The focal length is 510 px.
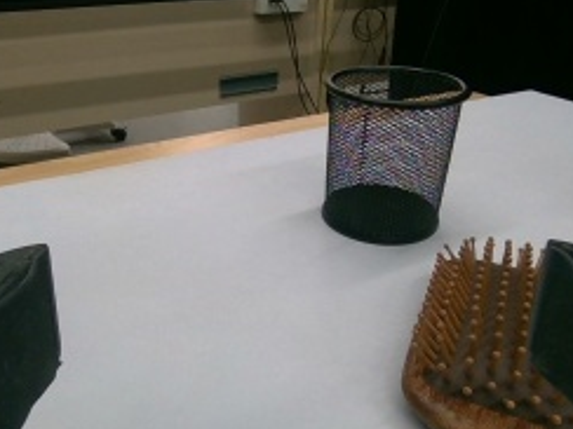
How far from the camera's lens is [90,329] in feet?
0.833

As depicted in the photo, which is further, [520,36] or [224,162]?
[520,36]

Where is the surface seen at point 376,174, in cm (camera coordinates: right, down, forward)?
(5.5, -2.5, 32.6)

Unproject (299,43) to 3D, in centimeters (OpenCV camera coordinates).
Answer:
(3.8, -55.1, 166.7)

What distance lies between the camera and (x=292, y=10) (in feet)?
5.209

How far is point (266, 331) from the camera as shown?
0.261 m

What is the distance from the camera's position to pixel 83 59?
1.342 m

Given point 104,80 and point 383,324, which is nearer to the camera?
point 383,324

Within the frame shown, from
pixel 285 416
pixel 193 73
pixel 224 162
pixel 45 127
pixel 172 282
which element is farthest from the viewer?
pixel 193 73

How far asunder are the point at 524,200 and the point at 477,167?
2.55 inches

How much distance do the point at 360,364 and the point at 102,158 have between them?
1.225ft

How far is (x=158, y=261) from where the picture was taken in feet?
1.026

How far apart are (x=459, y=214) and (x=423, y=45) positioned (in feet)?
3.981

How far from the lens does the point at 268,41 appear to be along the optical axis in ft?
5.270

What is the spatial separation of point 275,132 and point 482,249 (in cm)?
30.8

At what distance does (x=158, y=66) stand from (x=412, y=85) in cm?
124.2

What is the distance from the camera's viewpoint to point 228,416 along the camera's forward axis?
0.697ft

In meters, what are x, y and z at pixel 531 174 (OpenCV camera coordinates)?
(0.209, -0.034, 0.459)

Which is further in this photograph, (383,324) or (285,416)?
(383,324)

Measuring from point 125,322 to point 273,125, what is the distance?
393mm

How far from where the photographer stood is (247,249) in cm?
33.1

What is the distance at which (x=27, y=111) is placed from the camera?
1321 mm

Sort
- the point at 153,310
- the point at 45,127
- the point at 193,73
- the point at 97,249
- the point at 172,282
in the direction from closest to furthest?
the point at 153,310 → the point at 172,282 → the point at 97,249 → the point at 45,127 → the point at 193,73
